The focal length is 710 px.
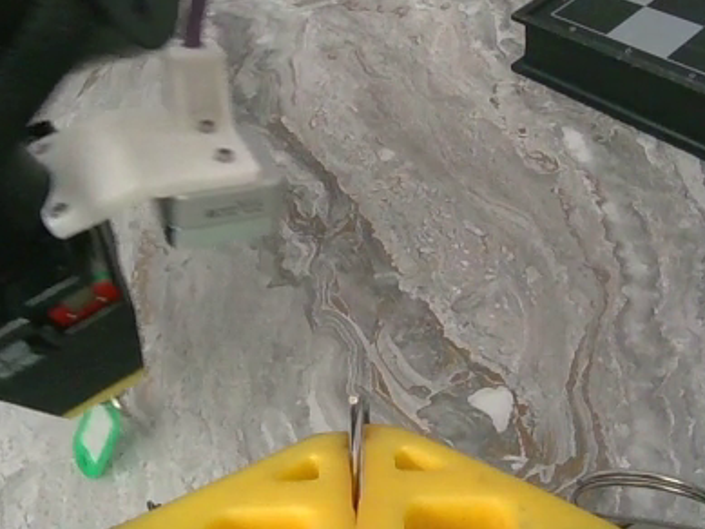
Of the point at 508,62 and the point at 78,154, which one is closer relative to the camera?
the point at 78,154

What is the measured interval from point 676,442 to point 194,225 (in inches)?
8.48

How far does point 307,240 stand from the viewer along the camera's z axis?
0.403 metres

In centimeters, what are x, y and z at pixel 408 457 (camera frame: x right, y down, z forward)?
(0.7, 2.2, 8.5)

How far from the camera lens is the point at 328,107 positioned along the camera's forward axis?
1.563ft

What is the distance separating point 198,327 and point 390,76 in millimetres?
227

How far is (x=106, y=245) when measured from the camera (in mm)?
233

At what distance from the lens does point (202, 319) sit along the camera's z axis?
37.7cm

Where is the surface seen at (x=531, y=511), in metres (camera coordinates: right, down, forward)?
(0.018, 0.024, 0.072)

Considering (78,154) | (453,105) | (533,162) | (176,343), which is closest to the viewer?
(78,154)

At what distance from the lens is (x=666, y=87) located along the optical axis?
38.8 cm

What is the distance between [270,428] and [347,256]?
0.105 m

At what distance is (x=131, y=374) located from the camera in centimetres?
26.8

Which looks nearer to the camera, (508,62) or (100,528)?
(100,528)

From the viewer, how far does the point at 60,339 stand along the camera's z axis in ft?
0.703

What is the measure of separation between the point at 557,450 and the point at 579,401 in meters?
0.025

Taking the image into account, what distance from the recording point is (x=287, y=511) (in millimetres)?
74
